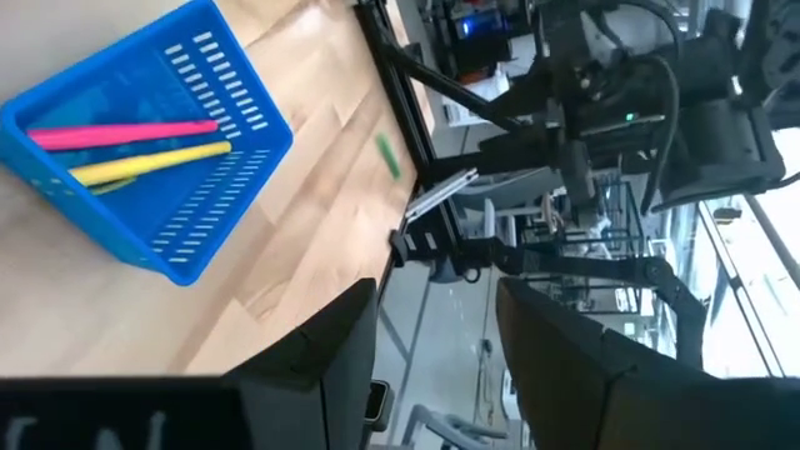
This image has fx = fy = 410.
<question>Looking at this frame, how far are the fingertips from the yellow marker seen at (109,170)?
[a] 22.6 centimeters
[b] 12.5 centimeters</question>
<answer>[a]</answer>
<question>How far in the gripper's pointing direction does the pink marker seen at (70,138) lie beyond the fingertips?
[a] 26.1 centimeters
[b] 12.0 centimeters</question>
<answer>[b]</answer>
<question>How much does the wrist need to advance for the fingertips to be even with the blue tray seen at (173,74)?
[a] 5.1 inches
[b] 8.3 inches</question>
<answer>[b]</answer>
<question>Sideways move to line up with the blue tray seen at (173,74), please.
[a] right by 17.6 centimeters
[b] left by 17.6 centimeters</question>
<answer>[b]</answer>
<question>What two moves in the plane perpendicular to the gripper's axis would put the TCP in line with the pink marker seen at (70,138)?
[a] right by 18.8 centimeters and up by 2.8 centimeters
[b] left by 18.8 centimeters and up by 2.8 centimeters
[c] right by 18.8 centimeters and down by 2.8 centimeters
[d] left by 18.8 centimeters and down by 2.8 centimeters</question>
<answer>[b]</answer>
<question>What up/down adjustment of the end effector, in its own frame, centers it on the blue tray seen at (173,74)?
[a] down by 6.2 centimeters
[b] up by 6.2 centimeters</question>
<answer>[b]</answer>
